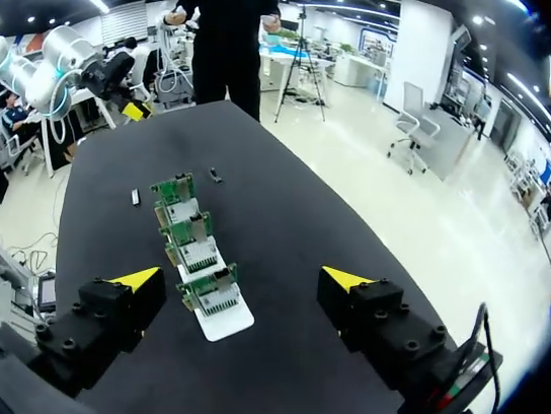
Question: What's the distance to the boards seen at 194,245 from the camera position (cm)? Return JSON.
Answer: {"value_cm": 26.4}

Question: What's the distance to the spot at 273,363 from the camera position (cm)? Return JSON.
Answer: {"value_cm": 25.6}

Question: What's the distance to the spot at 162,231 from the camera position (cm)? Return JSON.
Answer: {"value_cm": 22.1}

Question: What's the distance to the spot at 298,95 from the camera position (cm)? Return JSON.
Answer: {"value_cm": 308.0}

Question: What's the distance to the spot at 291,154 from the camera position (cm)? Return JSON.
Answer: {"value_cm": 59.0}

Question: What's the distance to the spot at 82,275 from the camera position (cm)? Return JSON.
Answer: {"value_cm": 27.7}

